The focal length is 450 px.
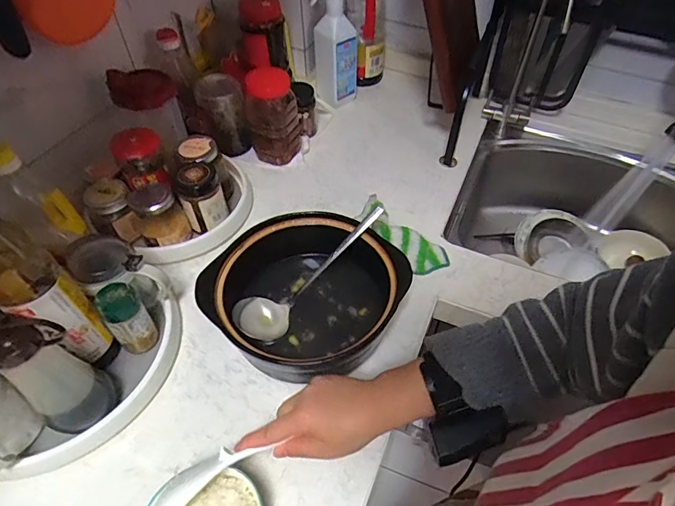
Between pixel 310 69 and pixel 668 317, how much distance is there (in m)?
0.846

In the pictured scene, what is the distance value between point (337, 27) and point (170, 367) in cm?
65.6

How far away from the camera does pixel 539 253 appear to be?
954 millimetres

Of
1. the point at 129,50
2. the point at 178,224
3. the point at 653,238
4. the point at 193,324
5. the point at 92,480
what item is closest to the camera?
the point at 92,480

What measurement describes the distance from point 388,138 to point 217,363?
1.779 feet

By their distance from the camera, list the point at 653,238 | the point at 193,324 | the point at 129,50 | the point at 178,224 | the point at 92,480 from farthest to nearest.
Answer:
the point at 653,238, the point at 129,50, the point at 178,224, the point at 193,324, the point at 92,480

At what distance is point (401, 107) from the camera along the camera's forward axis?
980 mm

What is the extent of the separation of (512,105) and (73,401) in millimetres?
873

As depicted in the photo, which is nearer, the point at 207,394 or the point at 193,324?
the point at 207,394

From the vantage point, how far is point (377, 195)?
758 mm

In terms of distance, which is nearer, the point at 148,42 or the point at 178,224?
the point at 178,224

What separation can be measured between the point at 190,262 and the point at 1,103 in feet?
1.016

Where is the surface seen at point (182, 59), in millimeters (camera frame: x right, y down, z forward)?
(-256, -325, 785)

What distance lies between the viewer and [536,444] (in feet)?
1.044

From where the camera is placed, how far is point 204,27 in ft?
2.967

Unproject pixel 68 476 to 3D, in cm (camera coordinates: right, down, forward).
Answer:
(-28.6, 24.0, 51.4)

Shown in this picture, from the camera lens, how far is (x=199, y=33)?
901 mm

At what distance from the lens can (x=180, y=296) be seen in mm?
662

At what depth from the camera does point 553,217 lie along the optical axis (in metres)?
0.950

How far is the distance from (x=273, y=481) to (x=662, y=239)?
89.1cm

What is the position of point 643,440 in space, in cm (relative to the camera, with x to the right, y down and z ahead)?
(14.6, 9.0, 20.3)

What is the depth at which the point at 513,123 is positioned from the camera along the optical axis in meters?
0.907
